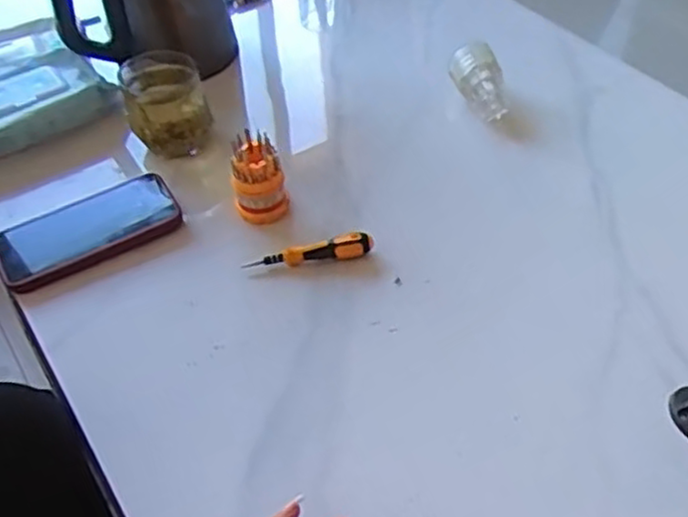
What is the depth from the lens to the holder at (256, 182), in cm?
65.5
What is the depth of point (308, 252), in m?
0.62
